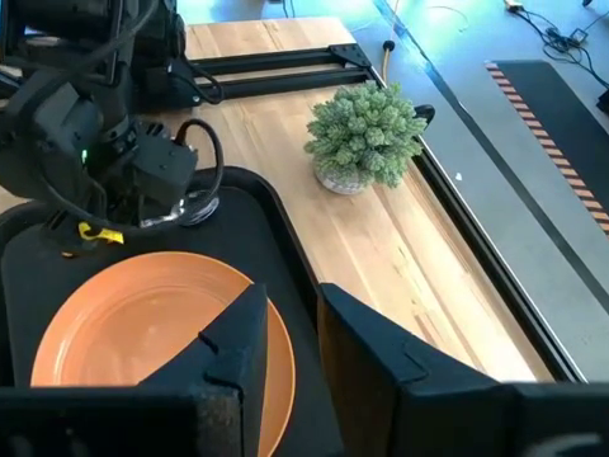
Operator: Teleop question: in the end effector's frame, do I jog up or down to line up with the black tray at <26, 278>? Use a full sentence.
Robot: For pointing at the black tray at <26, 278>, the required vertical shift in the end effector's frame is down.
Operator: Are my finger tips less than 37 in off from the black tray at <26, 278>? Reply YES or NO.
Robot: YES
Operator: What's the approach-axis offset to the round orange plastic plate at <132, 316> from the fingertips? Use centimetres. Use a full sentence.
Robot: The forward distance from the fingertips along the gripper's axis to the round orange plastic plate at <132, 316> is 28.7 cm.
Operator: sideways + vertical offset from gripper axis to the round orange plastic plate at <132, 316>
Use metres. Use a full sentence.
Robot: In the gripper frame, pointing the fingers straight at the round orange plastic plate at <132, 316> calls for a shift of 0.147 m left and 0.189 m down.
